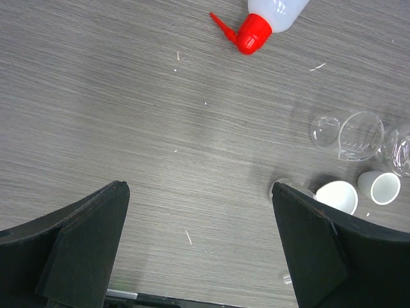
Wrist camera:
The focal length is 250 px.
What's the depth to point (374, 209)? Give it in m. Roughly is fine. 0.39
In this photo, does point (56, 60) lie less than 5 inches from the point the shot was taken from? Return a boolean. False
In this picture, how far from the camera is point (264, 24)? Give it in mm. 273
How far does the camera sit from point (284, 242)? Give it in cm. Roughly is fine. 13
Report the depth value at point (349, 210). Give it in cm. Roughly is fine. 36
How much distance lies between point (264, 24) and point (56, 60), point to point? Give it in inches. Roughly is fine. 10
